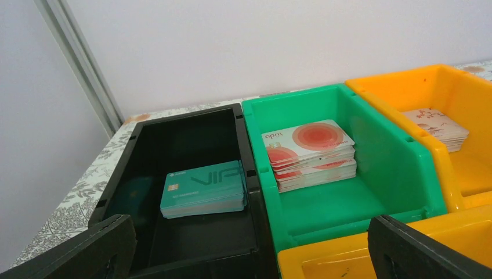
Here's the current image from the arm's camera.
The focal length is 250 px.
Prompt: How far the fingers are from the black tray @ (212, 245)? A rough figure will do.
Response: 0.15 m

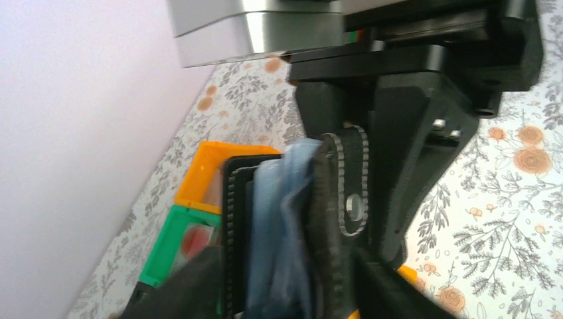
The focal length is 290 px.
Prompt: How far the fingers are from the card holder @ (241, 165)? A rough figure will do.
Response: 0.04 m

